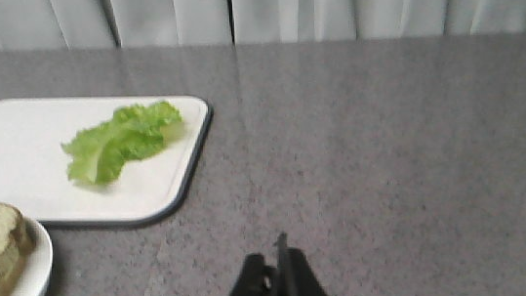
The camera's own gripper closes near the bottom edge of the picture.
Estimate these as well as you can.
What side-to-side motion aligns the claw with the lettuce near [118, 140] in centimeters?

16.7 cm left

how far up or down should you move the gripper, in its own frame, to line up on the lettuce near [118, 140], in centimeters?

9.6 cm down

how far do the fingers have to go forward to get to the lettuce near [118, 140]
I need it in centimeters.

40.0 cm

